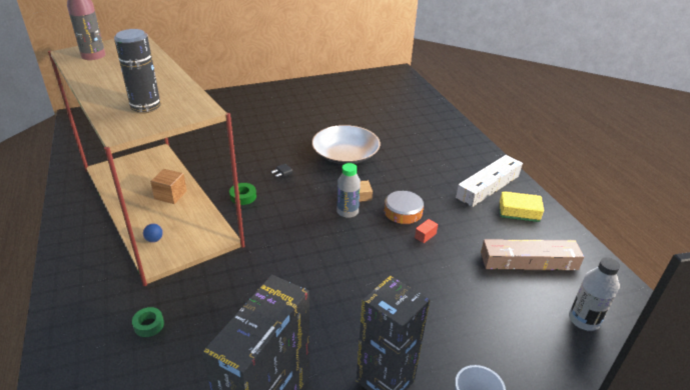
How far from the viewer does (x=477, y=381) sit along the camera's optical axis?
32.07 inches

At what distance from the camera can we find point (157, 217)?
1.174 meters

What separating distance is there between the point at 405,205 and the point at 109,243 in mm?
639

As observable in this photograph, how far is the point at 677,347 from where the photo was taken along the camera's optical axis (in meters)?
0.494

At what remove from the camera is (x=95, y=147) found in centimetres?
141.4

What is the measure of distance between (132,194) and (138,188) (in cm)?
2.5

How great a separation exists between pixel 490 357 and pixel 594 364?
6.74 inches

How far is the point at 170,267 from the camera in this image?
105.3 cm

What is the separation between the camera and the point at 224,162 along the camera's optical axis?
137.6 cm

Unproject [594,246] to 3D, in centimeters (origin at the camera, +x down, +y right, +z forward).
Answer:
(10.9, 52.1, 116.7)

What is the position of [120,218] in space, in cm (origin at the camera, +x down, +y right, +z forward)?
(5.2, -49.5, 116.7)

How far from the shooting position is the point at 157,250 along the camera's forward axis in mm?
1090

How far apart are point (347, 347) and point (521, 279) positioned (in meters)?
0.385

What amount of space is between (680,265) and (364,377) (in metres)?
0.545

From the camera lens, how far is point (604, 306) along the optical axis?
37.32 inches

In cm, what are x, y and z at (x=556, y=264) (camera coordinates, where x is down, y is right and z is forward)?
(13.8, 41.7, 109.7)

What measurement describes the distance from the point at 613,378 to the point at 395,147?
100.3cm

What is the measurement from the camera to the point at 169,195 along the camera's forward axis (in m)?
1.199
